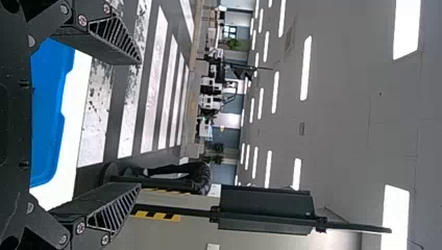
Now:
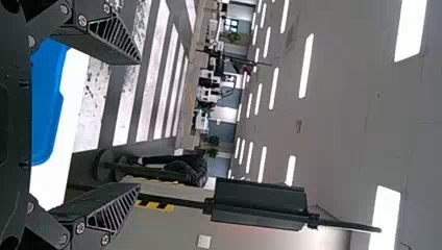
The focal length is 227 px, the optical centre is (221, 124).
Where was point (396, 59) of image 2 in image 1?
[395, 57]
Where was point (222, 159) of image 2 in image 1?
[228, 166]
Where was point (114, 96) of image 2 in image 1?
[117, 109]
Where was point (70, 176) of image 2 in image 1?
[76, 191]
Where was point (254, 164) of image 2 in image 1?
[260, 169]
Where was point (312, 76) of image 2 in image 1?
[312, 78]
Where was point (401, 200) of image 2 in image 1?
[410, 199]
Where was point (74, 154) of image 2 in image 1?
[79, 169]
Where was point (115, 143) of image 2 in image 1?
[120, 155]
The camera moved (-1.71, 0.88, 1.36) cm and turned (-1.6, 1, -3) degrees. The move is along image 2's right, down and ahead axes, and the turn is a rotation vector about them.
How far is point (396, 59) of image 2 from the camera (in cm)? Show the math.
In image 1: (395, 57)
Lens distortion: small
Corrected for the turn = (395, 57) rotated by (1.6, -1, 3) degrees = (394, 60)
Shift in x = 394 - 396 = -2 px, too small to triangulate
Depth by eye ≈ 213.6 cm
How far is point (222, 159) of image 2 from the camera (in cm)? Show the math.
In image 1: (228, 166)
Lens distortion: small
Corrected for the turn = (228, 166) rotated by (1.6, -1, 3) degrees = (222, 160)
Shift in y = 160 - 159 = 1 px, too small to triangulate
Depth by eye ≈ 1185.5 cm
